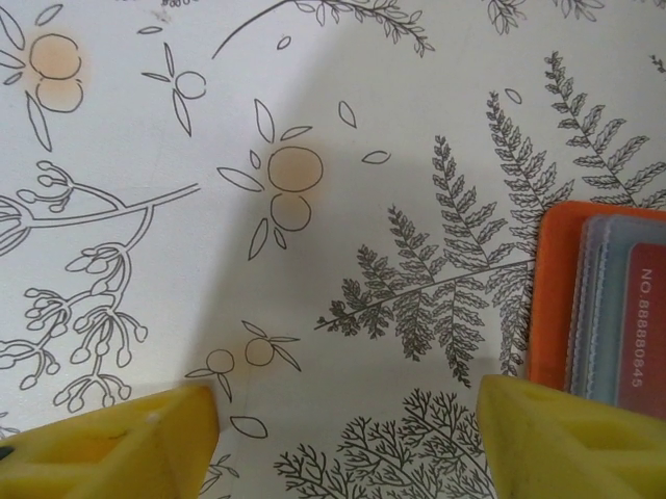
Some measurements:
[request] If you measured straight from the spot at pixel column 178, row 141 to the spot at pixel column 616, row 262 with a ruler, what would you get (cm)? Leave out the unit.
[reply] 10.6
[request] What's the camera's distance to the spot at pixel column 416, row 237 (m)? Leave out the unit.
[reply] 0.099
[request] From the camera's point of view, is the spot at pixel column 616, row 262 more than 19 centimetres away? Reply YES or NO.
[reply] NO
